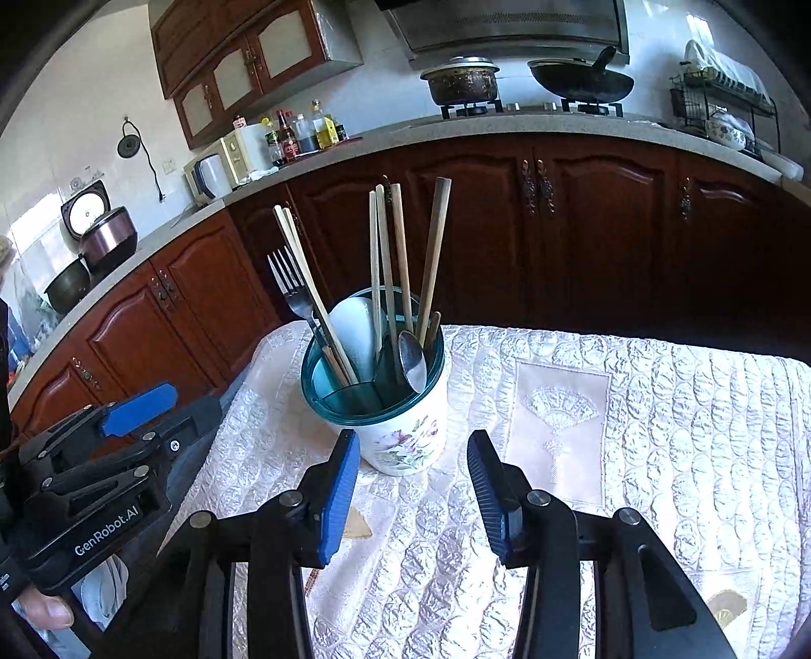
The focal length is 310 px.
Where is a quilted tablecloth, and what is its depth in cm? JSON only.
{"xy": [658, 406], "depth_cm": 23.7}
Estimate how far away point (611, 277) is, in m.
0.738
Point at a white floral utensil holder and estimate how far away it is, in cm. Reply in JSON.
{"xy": [400, 420], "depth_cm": 21.6}
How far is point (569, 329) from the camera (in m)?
0.925
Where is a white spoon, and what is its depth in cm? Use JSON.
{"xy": [354, 324], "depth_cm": 27.5}
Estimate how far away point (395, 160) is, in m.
0.746
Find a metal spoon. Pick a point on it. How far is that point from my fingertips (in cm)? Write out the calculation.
Where the fingertips would meet: pixel (411, 446), depth: about 12.9 cm
Metal spoon: pixel (412, 355), depth: about 20.1 cm
Ahead = object depth - fingertip depth = 20.1 - 12.9 = 7.2 cm
Right of the fingertips: about 0.1 cm
Down from the fingertips: about -4.0 cm
Total distance = sqrt(ahead^2 + right^2 + down^2) = sqrt(7.2^2 + 0.1^2 + (-4.0)^2) = 8.2 cm
